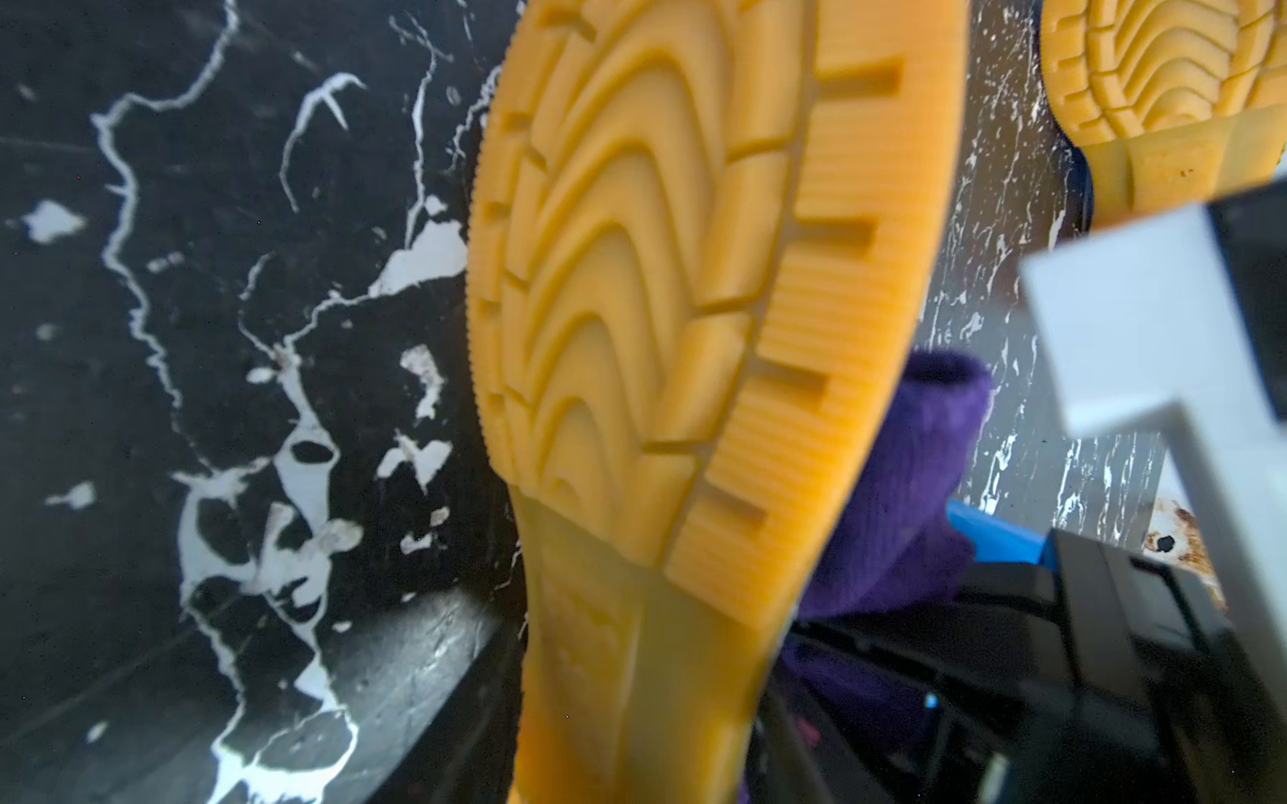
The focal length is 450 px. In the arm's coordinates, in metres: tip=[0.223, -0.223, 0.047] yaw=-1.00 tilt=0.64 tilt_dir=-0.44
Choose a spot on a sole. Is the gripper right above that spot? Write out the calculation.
Sole: at (661, 313)
Where the gripper would land: (629, 647)
Gap right in the image ≈ -0.007 m, ignoring height (the point only appears right of the landing spot because of the viewpoint)
Gap up in the image ≈ 0.064 m
Image right, in the arm's axes = (cos(yaw), sin(yaw)) = (cos(-1.00), sin(-1.00)) = (0.540, -0.841)
Image up, in the arm's axes = (-sin(yaw), cos(yaw)) = (0.841, 0.540)
Move = gap right · image right + gap up · image up = -0.007 · (0.540, -0.841) + 0.064 · (0.841, 0.540) = (0.050, 0.040) m
Target = tip + move = (0.223, -0.223) + (0.050, 0.040) = (0.273, -0.183) m
Length of the move = √(0.050² + 0.040²) = 0.064 m
Lined up (within 0.02 m)? 0.064 ≥ 0.02, so no
